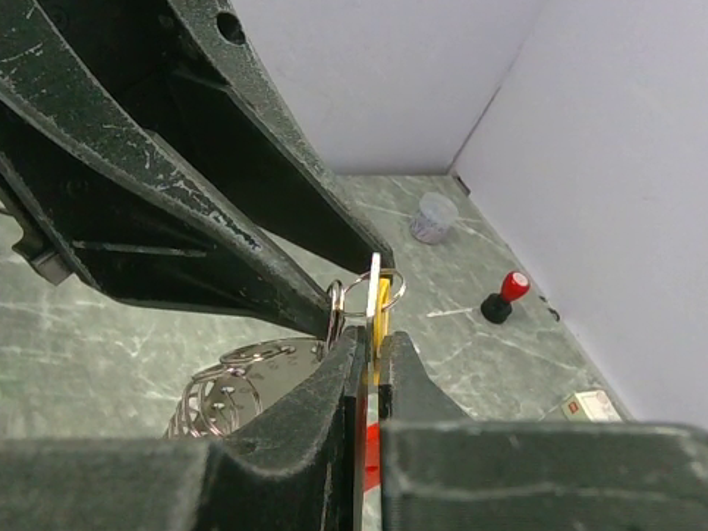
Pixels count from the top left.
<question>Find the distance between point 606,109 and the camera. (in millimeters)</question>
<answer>Estimated at 770 millimeters.</answer>
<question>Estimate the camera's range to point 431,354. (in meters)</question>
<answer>Maybe 0.713 meters.</answer>
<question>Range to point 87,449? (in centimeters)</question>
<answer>The depth is 3.5 centimeters.</answer>
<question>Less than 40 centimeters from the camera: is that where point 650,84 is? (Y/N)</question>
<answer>N</answer>
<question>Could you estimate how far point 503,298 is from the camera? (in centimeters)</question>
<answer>Its depth is about 77.5 centimeters.</answer>
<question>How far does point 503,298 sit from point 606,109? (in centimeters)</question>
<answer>It comes to 29.8 centimeters.</answer>
